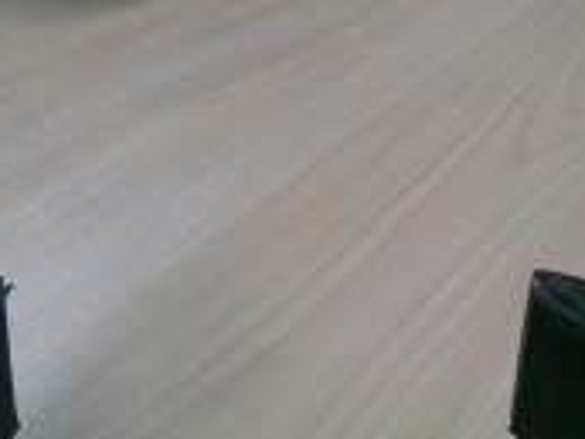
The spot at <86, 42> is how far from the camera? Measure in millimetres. 186 millimetres
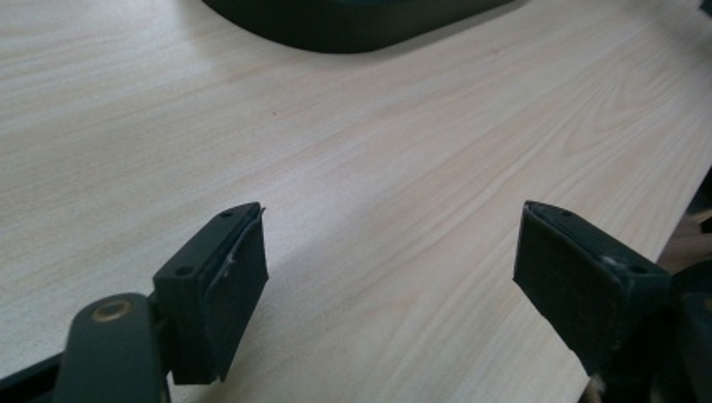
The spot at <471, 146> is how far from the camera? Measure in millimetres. 189 millimetres
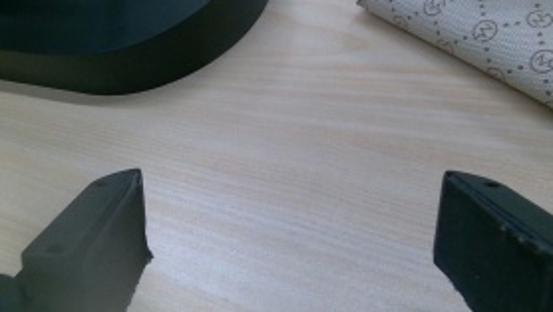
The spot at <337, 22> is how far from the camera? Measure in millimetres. 221 millimetres
